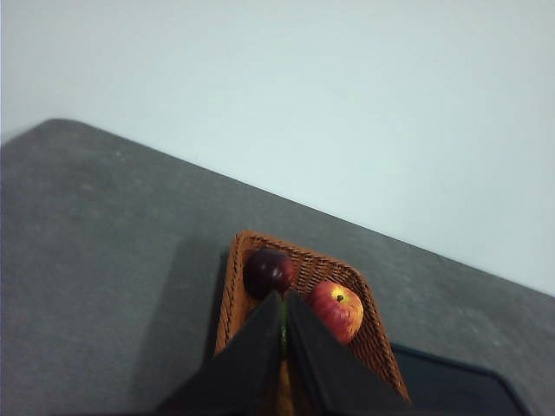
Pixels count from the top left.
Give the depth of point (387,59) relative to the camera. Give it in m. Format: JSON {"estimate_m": 0.704}
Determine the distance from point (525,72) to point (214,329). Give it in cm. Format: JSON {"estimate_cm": 70.8}
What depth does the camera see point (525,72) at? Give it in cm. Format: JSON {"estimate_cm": 72.6}
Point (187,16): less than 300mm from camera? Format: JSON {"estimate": false}
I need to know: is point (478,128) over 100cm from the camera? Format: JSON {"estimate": false}
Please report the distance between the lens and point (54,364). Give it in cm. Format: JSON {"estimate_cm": 32.9}
